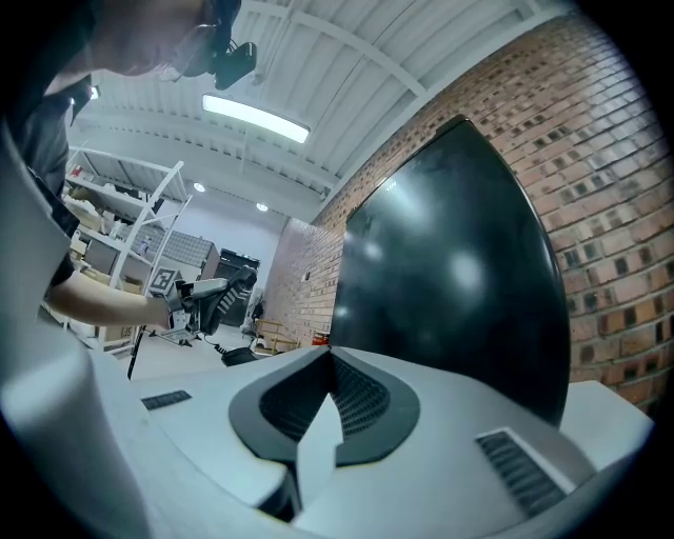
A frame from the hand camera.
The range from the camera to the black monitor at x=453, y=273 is 15 cm.
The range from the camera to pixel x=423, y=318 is 17 cm.
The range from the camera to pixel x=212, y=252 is 239 cm.
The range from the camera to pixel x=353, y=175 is 164 cm.
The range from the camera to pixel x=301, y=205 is 233 cm.
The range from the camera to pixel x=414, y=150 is 85 cm.
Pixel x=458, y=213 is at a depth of 16 cm.
